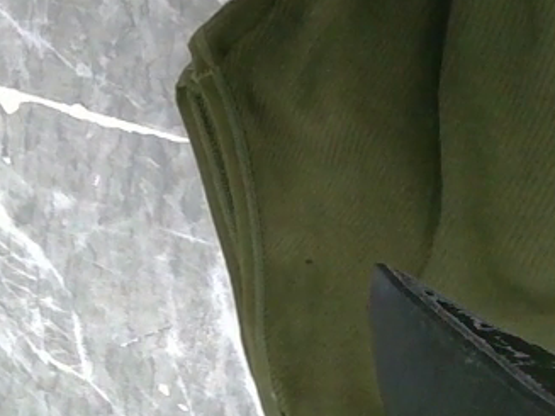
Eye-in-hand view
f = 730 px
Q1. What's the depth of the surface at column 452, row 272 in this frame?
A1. Roughly 22.8 centimeters

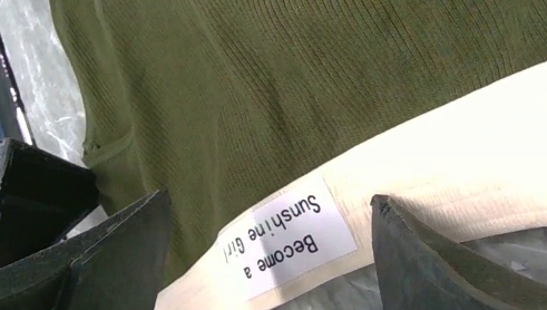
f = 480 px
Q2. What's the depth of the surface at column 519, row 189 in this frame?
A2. Roughly 12.0 centimeters

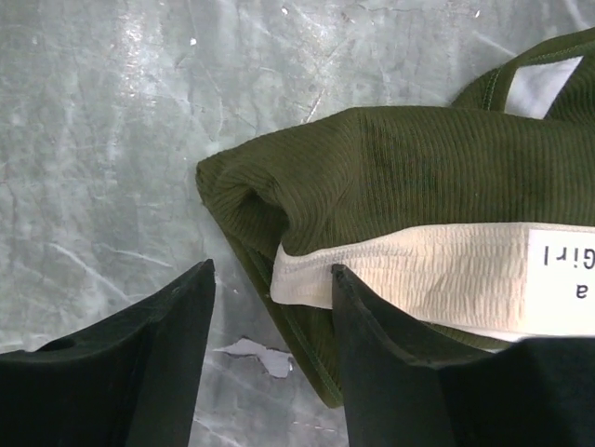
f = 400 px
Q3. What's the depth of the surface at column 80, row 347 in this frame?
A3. Roughly 7.1 centimeters

